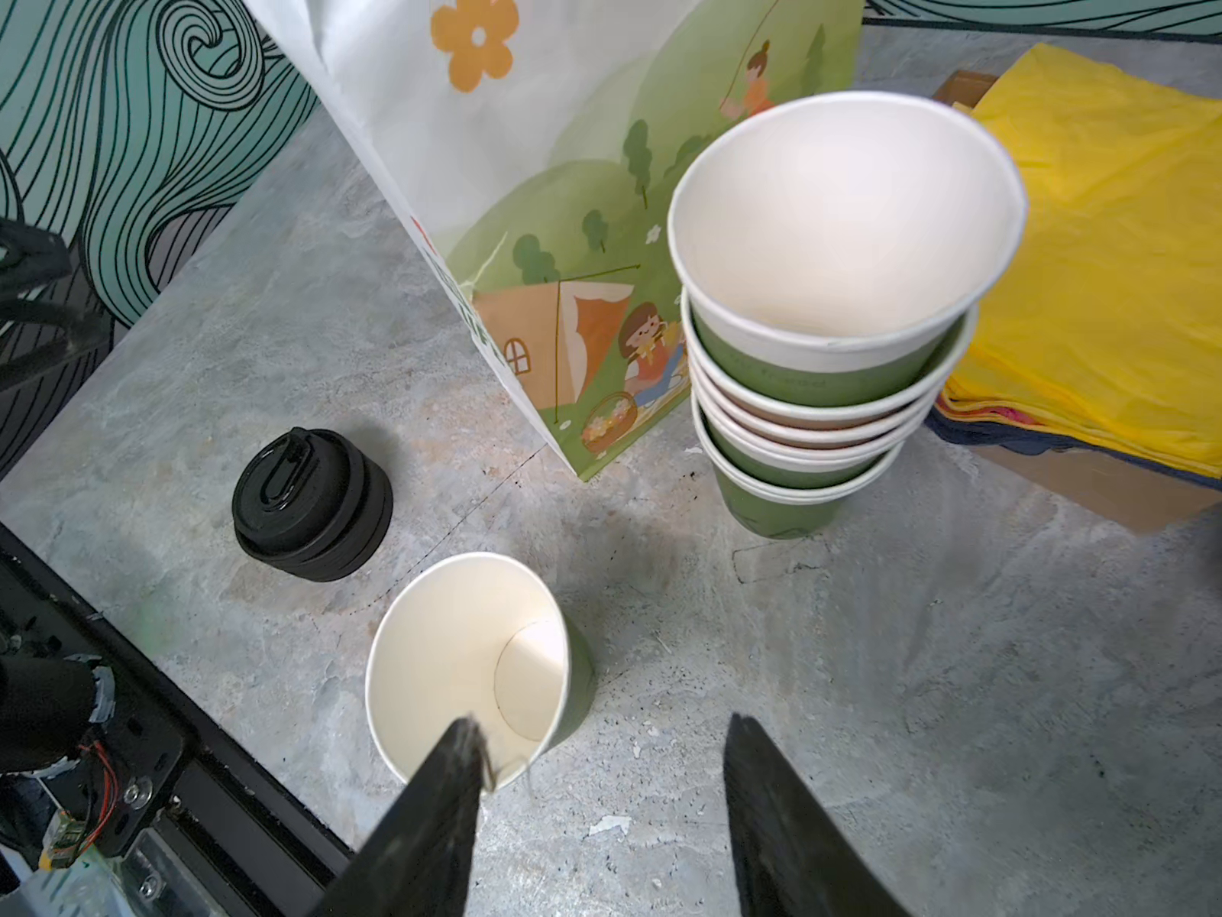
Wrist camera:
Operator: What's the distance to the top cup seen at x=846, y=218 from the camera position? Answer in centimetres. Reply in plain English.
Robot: Around 17.1 centimetres.
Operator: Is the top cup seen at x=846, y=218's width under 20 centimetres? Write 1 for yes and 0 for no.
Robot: 1
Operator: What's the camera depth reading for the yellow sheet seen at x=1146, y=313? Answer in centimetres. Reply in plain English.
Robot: It's 26.8 centimetres away.
